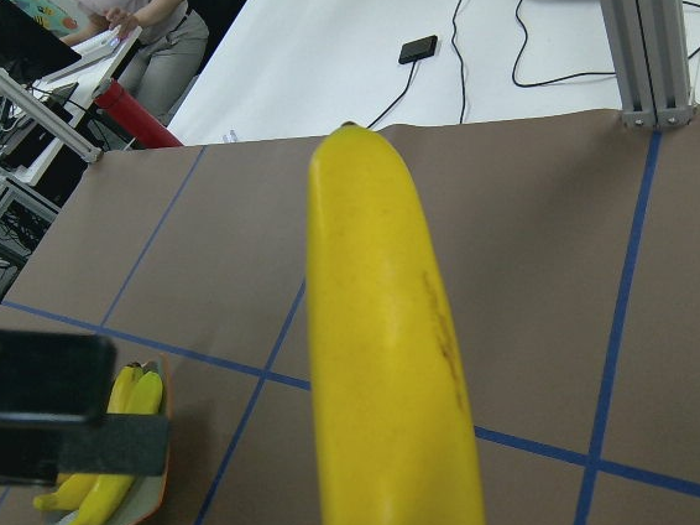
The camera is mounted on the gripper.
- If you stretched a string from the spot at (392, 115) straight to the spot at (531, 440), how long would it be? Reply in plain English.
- Roughly 27.2 inches in a straight line.
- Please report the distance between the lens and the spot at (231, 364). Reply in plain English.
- 30.4 inches.
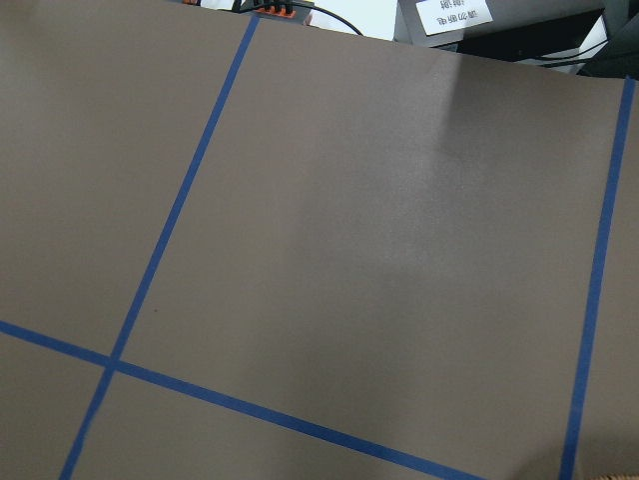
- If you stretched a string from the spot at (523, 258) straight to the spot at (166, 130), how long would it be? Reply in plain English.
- Roughly 15.0 inches in a straight line.
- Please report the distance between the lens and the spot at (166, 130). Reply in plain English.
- 19.4 inches.
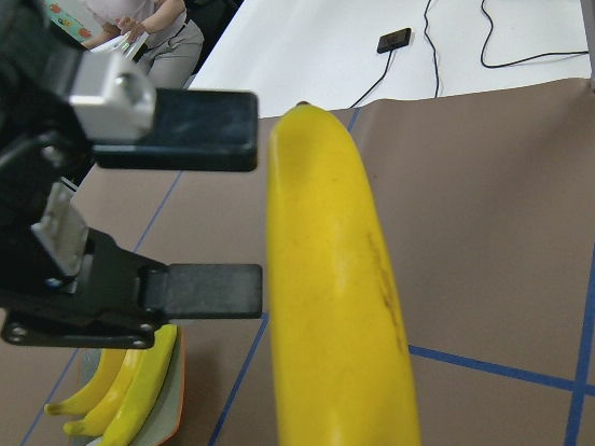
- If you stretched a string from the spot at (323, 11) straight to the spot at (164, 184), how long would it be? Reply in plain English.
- Roughly 26.6 inches in a straight line.
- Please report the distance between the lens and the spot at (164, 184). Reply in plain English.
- 43.0 inches.
